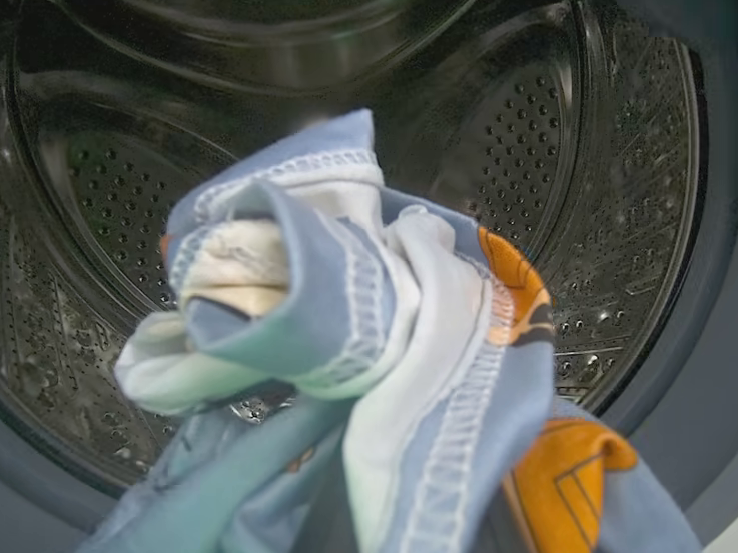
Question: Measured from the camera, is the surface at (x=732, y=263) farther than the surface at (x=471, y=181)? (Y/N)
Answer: N

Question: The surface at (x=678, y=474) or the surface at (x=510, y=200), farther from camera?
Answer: the surface at (x=510, y=200)

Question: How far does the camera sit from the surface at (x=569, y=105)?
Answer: 418 millimeters

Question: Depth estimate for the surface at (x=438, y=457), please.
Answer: 70 millimeters

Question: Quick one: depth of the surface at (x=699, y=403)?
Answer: 183 millimeters

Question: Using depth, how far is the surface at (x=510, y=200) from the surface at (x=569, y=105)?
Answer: 98 millimeters

